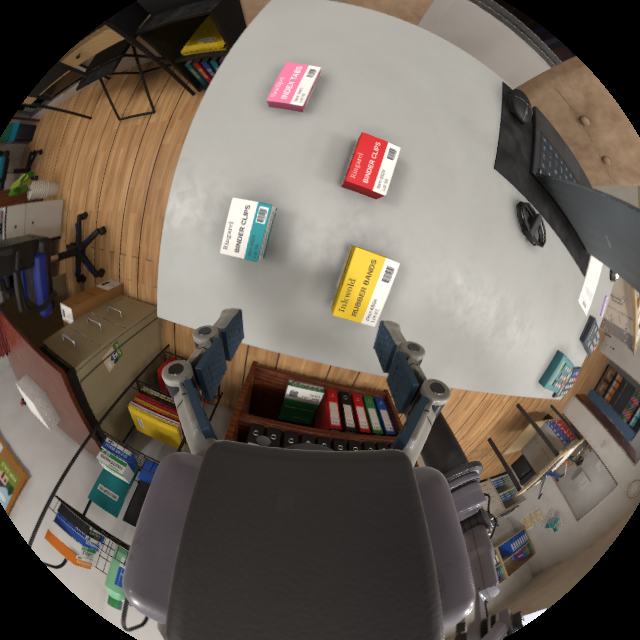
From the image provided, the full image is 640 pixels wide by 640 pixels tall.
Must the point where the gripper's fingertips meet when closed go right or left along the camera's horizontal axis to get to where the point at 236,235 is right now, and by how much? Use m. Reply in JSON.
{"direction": "left", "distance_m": 0.091}

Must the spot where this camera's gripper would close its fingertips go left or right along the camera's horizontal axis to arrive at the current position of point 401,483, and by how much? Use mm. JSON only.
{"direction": "right", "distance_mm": 18}

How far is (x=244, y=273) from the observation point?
0.958 ft

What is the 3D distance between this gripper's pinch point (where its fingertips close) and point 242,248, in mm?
161

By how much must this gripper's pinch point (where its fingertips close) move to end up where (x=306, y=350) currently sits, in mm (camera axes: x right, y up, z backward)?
(-15, -38, -204)

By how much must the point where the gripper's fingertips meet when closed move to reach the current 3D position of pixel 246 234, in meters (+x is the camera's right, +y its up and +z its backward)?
(-0.079, 0.108, -0.095)

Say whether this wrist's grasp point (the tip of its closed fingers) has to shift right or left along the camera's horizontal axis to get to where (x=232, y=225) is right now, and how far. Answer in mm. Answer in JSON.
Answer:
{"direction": "left", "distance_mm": 95}

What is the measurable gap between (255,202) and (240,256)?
6.6 cm

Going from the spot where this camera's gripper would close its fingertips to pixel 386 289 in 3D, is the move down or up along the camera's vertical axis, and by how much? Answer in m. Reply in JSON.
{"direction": "up", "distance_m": 0.047}

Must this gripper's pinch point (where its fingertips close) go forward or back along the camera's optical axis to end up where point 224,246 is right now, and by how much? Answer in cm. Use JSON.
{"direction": "forward", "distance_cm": 9.8}

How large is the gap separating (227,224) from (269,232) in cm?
5.6

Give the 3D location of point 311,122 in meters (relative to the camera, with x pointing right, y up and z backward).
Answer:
(-0.011, 0.260, -0.211)

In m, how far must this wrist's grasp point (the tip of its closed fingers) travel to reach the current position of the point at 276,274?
0.179

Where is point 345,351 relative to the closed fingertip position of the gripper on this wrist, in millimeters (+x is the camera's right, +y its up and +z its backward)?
(47, -40, -207)

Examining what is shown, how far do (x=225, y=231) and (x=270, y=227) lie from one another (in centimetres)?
5.7

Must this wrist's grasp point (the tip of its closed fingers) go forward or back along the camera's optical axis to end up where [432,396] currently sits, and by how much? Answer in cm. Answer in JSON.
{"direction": "back", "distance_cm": 5.6}

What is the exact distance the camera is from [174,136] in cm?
71.8

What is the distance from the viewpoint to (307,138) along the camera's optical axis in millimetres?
221

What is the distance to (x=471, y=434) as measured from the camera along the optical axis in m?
1.755

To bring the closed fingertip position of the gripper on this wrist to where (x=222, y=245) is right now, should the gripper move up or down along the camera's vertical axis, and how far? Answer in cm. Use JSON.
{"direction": "up", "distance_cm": 9.8}
